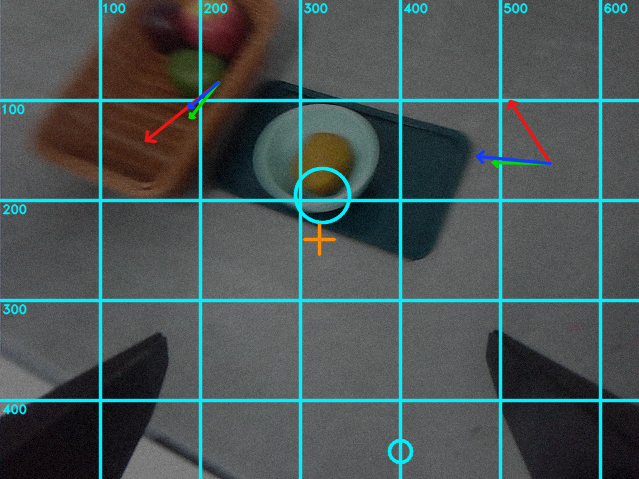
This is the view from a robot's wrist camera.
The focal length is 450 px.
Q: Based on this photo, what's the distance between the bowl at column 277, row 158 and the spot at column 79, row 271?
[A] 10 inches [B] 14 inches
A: [A] 10 inches
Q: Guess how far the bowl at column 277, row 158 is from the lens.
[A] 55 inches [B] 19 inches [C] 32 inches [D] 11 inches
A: [B] 19 inches
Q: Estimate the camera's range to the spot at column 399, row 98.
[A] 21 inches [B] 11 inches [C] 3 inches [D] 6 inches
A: [A] 21 inches
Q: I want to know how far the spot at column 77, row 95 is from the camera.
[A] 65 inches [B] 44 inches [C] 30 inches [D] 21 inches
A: [D] 21 inches
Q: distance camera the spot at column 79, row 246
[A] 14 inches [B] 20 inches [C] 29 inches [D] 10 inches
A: [B] 20 inches
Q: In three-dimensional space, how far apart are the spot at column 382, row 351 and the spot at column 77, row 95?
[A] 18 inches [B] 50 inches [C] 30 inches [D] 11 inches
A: [A] 18 inches
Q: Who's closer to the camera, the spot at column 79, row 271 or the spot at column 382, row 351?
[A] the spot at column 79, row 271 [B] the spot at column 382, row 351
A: [B] the spot at column 382, row 351
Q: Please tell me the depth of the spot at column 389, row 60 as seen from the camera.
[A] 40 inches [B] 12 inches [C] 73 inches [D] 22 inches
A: [D] 22 inches
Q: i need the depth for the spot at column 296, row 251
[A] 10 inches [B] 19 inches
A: [B] 19 inches
